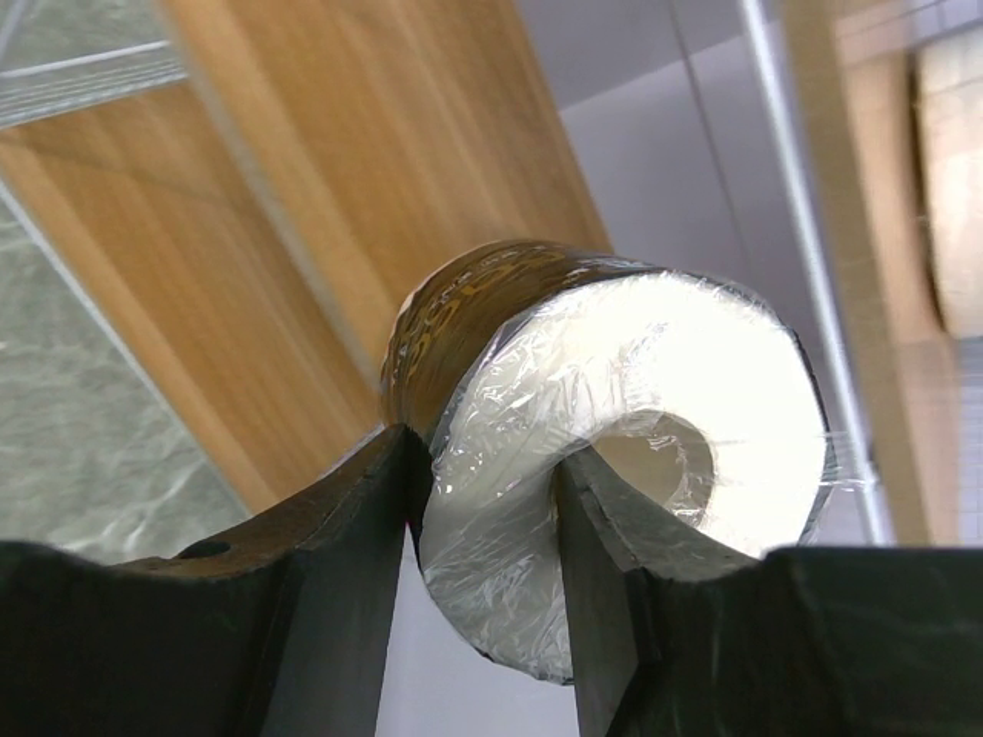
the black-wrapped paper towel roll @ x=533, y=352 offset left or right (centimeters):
1.1 right
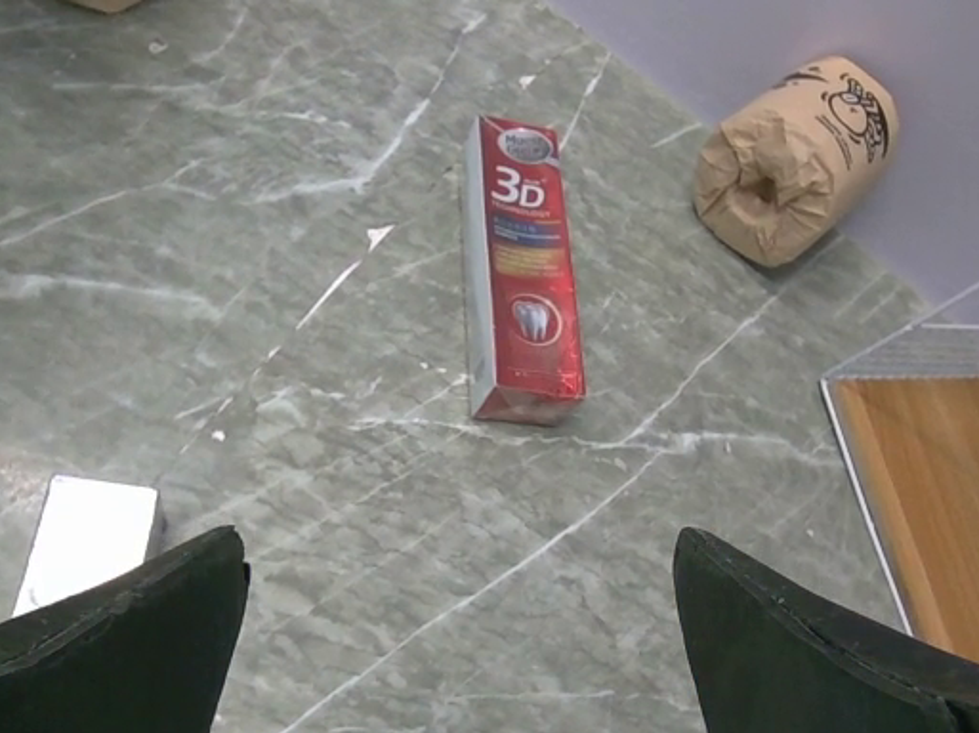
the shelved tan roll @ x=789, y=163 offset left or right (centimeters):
19.9 right
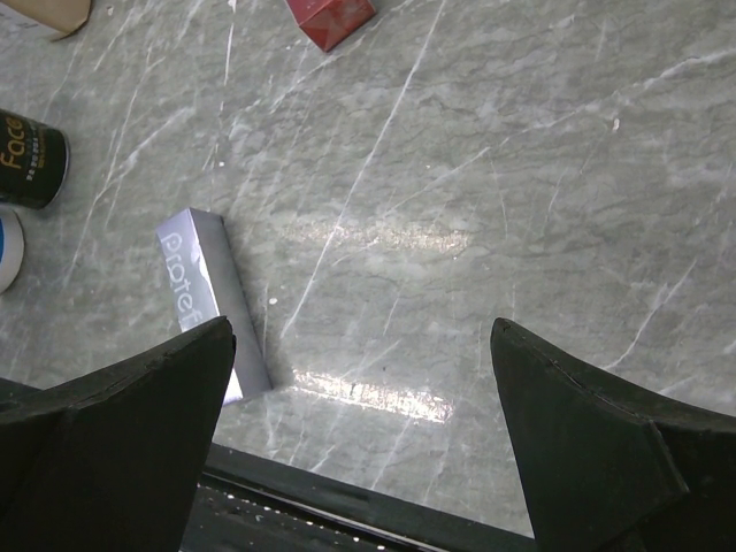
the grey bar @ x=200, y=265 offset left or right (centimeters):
14.2 left
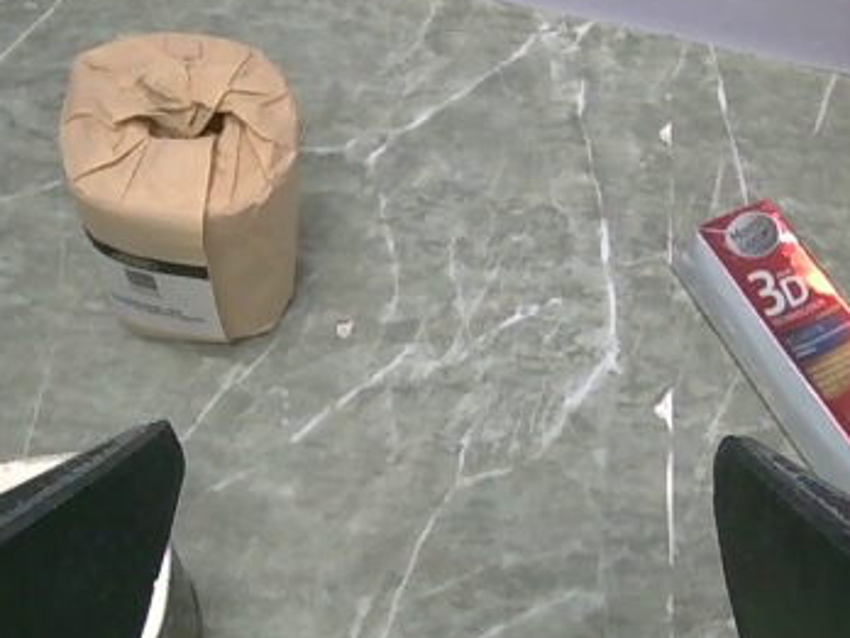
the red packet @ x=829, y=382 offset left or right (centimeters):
18.5 right
